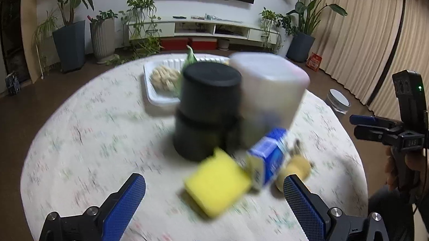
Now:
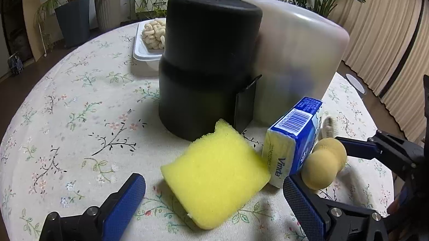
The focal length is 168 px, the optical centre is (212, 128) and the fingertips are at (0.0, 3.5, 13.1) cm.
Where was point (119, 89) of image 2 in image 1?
[139, 126]
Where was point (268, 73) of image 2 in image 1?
[248, 115]
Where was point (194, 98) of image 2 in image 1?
[201, 137]
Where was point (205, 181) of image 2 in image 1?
[211, 188]
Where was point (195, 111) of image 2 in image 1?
[201, 144]
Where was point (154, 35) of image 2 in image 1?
[161, 80]
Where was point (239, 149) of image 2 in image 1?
[230, 166]
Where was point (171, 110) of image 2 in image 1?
[185, 144]
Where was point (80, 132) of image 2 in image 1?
[114, 160]
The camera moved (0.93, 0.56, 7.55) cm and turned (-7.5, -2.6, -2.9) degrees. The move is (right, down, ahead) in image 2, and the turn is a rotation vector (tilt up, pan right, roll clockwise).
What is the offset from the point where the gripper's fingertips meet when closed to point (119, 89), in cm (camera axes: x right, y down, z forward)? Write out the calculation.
In image 1: (139, 126)
Lens distortion: too large to triangulate
Depth by eye ≈ 18.1 cm
Right of the camera ≈ -11.6 cm
Down from the camera ≈ -4.9 cm
From the fingertips = (right, down, depth) - fingertips = (-11.6, -4.9, 18.1) - (0.0, 3.5, 13.1) = (-11.6, -8.4, 5.0) cm
If I closed now, would that point be between the fingertips? no
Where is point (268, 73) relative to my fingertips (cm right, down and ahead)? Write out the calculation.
In image 1: (248, 115)
Lens distortion: too large to triangulate
Depth by eye ≈ 13.2 cm
Right of the camera ≈ 4.7 cm
Down from the camera ≈ -4.7 cm
From the fingertips = (right, down, depth) - fingertips = (4.7, -4.7, 13.2) - (0.0, 3.5, 13.1) = (4.7, -8.2, 0.1) cm
If I closed now, would that point be between the fingertips? no
